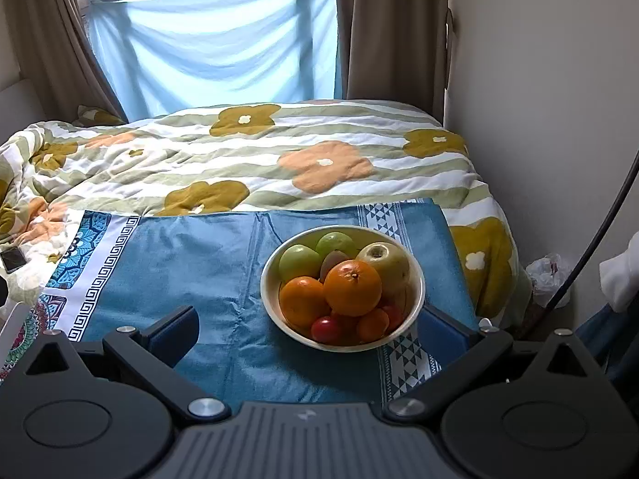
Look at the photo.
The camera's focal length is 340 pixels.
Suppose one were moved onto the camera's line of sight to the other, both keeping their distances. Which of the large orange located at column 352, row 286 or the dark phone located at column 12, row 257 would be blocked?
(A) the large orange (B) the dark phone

(B) the dark phone

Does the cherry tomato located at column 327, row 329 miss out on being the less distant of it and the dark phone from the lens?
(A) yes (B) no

(B) no

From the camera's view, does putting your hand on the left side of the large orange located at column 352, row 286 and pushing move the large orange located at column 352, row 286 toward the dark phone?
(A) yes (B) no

(B) no

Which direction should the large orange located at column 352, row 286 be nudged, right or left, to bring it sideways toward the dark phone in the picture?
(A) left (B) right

(A) left

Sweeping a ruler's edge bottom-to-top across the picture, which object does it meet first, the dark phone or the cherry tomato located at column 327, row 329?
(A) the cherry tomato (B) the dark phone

(A) the cherry tomato

